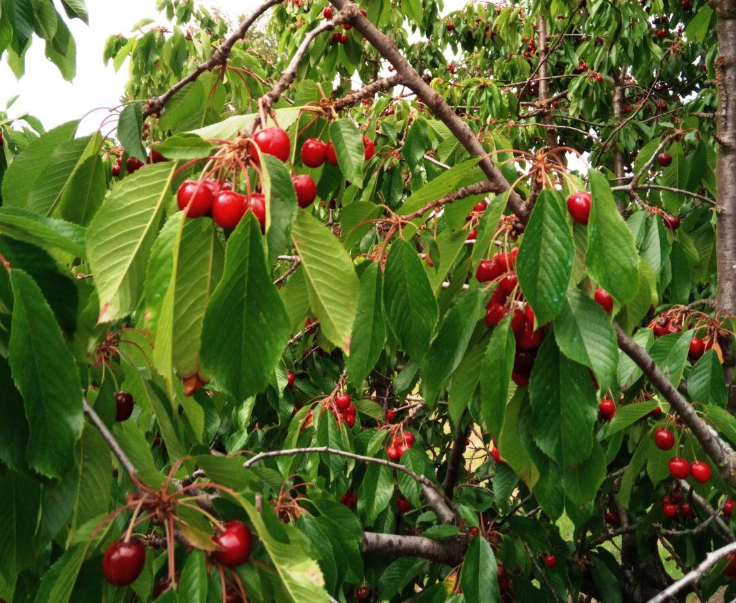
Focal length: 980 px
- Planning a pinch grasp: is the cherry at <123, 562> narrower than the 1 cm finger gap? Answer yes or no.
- no
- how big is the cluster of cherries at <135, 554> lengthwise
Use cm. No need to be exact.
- 8 cm
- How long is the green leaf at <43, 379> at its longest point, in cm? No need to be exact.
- 9 cm
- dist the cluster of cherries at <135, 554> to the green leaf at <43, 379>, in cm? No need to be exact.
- 11 cm
